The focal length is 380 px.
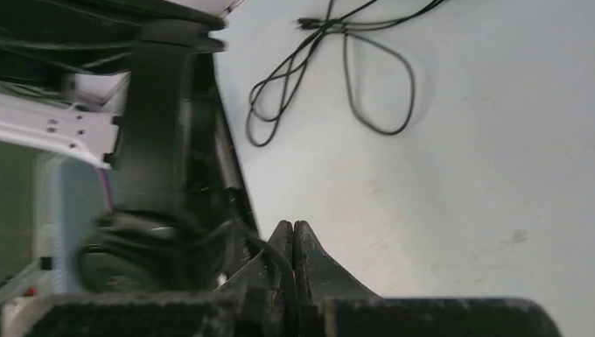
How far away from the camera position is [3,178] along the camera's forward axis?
4.947 ft

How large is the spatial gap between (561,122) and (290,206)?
297 millimetres

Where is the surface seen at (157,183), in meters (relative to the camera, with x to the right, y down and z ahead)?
(-0.058, 0.006, 0.156)

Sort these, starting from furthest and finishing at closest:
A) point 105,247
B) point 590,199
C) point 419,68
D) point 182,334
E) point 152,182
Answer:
point 419,68 > point 590,199 > point 105,247 > point 152,182 > point 182,334

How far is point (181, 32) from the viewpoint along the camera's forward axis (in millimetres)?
188

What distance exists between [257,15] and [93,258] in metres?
0.50

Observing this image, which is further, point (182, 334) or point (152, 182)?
point (152, 182)

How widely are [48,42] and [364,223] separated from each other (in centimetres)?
33.3

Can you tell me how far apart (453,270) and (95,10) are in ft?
1.13

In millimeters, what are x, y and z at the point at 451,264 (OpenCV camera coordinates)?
(147, 92, 356)

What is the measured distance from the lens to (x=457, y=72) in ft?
1.30

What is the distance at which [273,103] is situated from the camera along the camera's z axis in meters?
0.53

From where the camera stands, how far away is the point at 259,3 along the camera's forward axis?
0.60 m

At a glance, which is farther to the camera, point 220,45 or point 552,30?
point 552,30

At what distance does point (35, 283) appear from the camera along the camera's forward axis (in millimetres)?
787

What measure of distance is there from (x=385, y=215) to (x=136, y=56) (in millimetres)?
310

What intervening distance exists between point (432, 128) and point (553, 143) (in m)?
0.11

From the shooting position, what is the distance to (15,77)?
175 millimetres

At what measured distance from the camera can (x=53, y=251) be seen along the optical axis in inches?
30.75

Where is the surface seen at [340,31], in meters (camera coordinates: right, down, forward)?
(0.055, -0.176, 0.490)

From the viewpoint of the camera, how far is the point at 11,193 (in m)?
1.55

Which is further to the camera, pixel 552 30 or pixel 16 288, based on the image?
pixel 16 288

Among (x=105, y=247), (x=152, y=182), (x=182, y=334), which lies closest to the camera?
(x=182, y=334)
